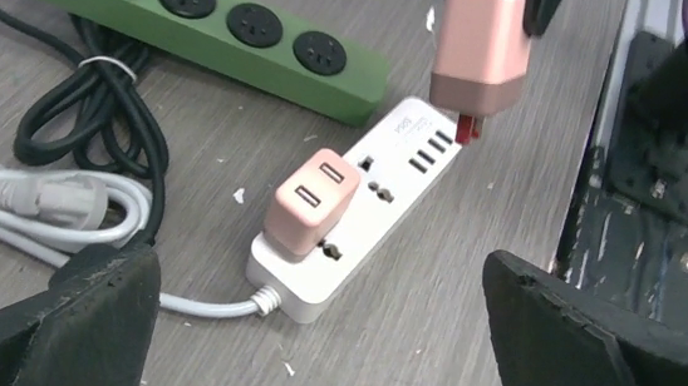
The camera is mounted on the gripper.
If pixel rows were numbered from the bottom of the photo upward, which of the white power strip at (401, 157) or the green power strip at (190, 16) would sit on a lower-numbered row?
The white power strip.
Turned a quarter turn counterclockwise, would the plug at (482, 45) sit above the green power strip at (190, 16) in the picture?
Yes.
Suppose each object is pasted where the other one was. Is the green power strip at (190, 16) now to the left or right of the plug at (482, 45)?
Right.
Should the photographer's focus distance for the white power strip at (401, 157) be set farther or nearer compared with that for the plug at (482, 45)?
Farther.
